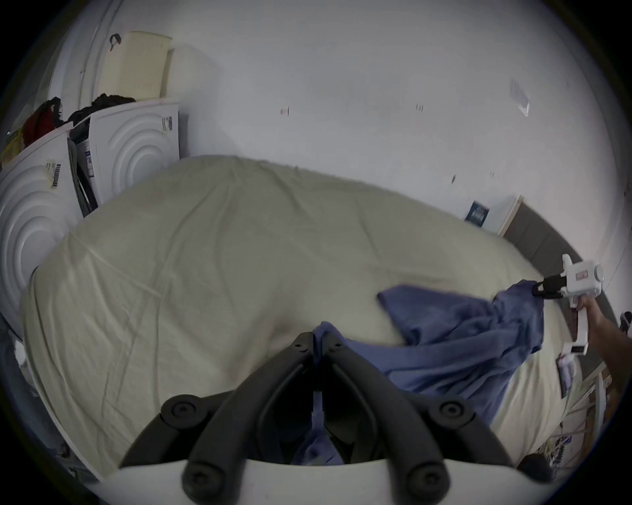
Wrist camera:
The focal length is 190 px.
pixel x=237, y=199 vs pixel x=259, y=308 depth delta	21.5 cm
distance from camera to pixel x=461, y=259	46.9 cm
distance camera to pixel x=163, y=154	66.3 cm
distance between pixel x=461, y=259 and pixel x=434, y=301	32.8 cm
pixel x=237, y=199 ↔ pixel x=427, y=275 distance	50.1 cm
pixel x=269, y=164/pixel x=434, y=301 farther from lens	pixel x=269, y=164
